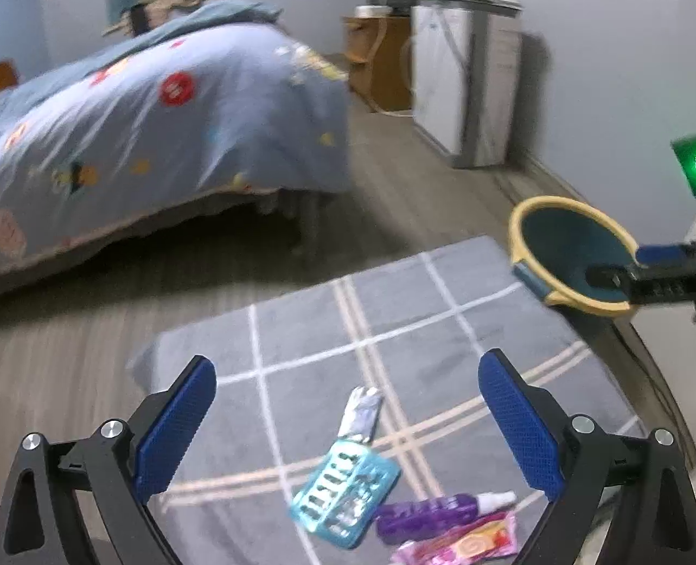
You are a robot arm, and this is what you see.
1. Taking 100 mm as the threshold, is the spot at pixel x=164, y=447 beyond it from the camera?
no
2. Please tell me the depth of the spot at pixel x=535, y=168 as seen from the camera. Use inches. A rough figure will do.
Estimated at 39 in.
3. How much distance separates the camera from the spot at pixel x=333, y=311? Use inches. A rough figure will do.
Roughly 16 in from the viewpoint.
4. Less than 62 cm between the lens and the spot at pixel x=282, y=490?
yes
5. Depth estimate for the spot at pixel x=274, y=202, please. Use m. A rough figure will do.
Somewhere near 0.72 m.
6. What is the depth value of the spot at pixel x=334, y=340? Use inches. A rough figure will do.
Somewhere near 15 in.
